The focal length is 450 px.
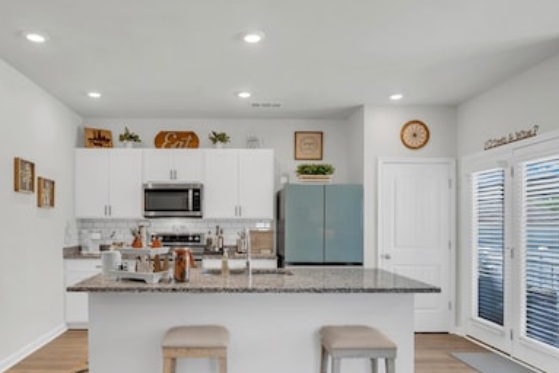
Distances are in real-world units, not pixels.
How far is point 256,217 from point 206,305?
258 centimetres

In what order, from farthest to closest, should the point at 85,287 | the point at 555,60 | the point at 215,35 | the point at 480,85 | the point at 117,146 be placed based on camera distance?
the point at 117,146, the point at 480,85, the point at 555,60, the point at 215,35, the point at 85,287

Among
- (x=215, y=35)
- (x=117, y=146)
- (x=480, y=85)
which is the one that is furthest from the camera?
(x=117, y=146)

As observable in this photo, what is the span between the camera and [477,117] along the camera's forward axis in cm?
505

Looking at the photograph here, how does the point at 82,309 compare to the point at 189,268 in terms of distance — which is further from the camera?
the point at 82,309

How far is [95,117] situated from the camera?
5.58 meters

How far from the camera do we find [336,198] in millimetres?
5177

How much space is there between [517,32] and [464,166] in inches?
79.0

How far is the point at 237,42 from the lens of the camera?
11.1 feet

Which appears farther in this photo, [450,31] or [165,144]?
[165,144]

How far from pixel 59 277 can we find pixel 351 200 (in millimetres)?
3393

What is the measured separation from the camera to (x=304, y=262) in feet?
16.7

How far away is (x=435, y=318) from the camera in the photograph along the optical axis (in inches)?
207

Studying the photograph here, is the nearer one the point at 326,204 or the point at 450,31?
the point at 450,31

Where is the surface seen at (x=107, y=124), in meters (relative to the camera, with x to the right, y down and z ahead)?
(-2.23, -0.80, 5.64)

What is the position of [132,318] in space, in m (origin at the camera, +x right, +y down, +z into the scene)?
(-0.99, 0.89, 2.86)

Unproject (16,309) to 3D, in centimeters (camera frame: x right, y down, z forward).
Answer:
(-234, 109, 367)

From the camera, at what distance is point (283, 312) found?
3016 mm

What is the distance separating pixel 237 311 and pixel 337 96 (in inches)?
111

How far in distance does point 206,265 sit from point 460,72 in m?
3.20

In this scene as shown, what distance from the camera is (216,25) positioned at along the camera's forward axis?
122 inches

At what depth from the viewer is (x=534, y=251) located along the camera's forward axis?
4111 mm

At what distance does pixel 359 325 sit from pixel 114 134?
4071 millimetres
